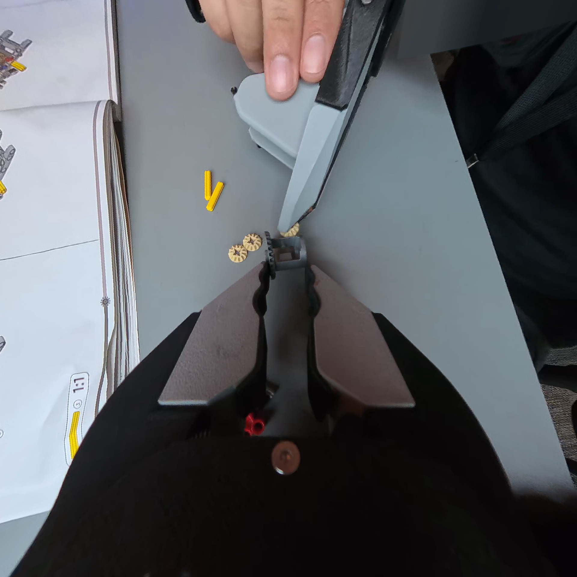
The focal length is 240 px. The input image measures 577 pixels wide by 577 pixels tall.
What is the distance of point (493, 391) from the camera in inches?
5.90

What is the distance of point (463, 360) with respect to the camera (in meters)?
0.154

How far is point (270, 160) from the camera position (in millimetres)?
188

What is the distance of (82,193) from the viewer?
0.163 metres

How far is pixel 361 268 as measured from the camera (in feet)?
0.552

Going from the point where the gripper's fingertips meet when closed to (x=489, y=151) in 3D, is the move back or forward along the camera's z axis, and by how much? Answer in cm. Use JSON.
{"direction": "forward", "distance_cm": 5.4}

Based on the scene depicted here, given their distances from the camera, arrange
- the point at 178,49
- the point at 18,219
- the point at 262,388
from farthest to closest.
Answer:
the point at 178,49 > the point at 18,219 > the point at 262,388

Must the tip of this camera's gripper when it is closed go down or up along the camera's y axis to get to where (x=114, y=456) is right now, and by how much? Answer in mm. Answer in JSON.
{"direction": "down", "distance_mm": 52}

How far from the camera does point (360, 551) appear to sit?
0.128ft

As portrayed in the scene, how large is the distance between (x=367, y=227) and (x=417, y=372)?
126mm

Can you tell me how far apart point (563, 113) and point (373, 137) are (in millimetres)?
118

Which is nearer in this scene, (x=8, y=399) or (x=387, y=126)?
(x=8, y=399)

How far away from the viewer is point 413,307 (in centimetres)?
16.2

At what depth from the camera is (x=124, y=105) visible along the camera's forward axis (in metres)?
0.197

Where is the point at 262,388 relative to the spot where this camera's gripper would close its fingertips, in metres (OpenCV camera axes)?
(-0.008, 0.047, -0.074)

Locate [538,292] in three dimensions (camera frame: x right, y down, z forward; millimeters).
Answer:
(262, 4, 254)

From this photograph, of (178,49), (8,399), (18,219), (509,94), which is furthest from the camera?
(178,49)

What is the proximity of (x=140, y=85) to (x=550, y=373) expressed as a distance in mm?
624

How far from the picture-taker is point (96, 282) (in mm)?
153

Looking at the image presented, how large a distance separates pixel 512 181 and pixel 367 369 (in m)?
0.246

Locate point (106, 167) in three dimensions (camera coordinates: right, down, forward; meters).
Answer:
(-0.125, -0.083, 0.166)

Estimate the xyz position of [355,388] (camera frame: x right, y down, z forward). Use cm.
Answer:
(1.9, 2.8, 6.8)

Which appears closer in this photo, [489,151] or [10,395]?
[10,395]

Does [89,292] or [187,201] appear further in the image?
[187,201]

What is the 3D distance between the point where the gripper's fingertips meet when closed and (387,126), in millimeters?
150

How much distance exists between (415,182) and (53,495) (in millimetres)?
300

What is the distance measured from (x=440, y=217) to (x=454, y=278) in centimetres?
4.7
